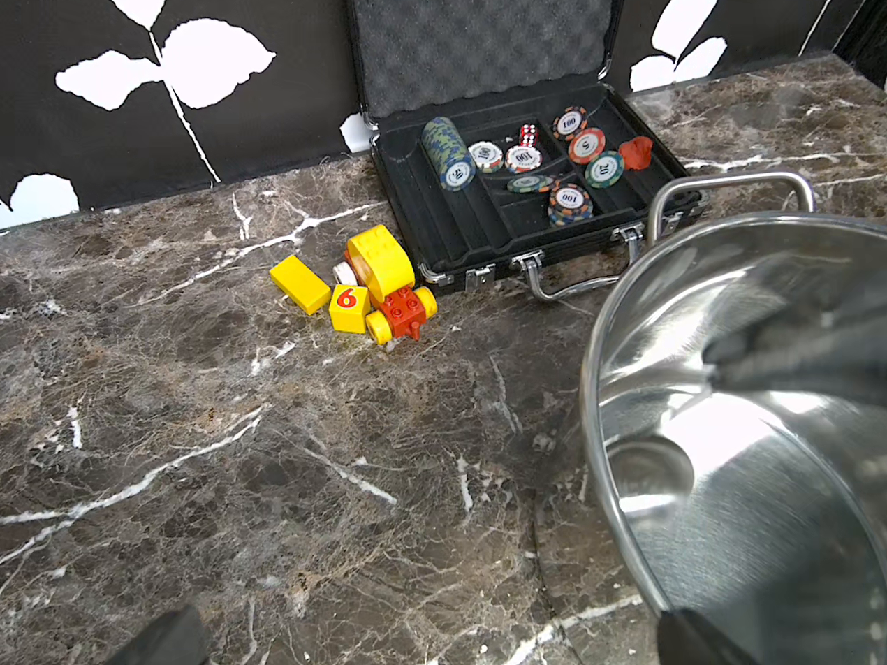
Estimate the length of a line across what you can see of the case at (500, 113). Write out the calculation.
Actual size ≈ 28.7 cm
Endpoints: (372, 147), (608, 86)
Apparent size = √((608 - 372)² + (147 - 86)²) = 244 px
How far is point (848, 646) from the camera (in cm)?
29.8
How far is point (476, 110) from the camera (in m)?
0.527
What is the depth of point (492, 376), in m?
0.405
